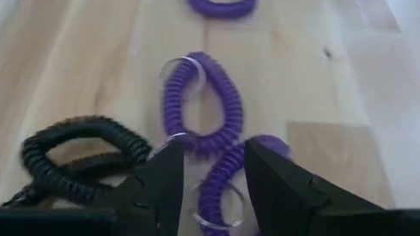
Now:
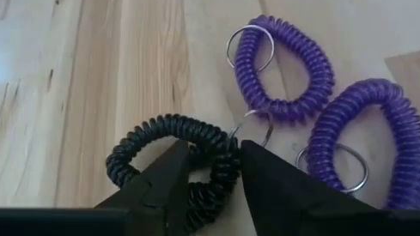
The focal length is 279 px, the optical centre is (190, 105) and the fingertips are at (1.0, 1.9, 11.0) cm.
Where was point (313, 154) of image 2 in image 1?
[206, 188]
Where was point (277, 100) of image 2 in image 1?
[191, 132]
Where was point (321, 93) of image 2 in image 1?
[229, 135]
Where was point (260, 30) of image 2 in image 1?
[194, 64]
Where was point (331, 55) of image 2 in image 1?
[247, 106]
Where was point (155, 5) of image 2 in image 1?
[108, 6]
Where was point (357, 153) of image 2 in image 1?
[243, 195]
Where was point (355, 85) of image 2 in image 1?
[257, 137]
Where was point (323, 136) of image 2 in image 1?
[219, 174]
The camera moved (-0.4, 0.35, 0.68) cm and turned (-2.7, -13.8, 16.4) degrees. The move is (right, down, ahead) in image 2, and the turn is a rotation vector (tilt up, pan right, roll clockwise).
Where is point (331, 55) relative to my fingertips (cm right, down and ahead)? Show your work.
In image 1: (247, 106)
Lens distortion: small, but there's too little parallax to triangulate reliably
Depth by eye ≈ 12.8 cm
Right of the camera = (x - centre x) · depth / focal length = (331 - 190) · 12.8 / 279 = 6.5 cm
Down from the camera = (y - centre y) · depth / focal length = (55 - 105) · 12.8 / 279 = -2.3 cm
From the fingertips = (right, down, depth) - fingertips = (6.5, -2.3, 12.8) - (1.0, 1.9, 11.0) = (5.5, -4.2, 1.8) cm
Would the fingertips close on that exact spot? no
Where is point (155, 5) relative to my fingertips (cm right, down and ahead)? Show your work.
In image 1: (108, 6)
Lens distortion: small
Without the rotation = (108, 6) rotated by (2.7, 13.8, -16.4) degrees = (151, 14)
Shift in y = 14 - 5 = 9 px, too small to triangulate
Depth by eye ≈ 18.1 cm
Right of the camera = (x - centre x) · depth / focal length = (155 - 190) · 18.1 / 279 = -2.3 cm
Down from the camera = (y - centre y) · depth / focal length = (5 - 105) · 18.1 / 279 = -6.5 cm
From the fingertips = (right, down, depth) - fingertips = (-2.3, -6.5, 18.1) - (1.0, 1.9, 11.0) = (-3.3, -8.4, 7.1) cm
Would the fingertips close on that exact spot? no
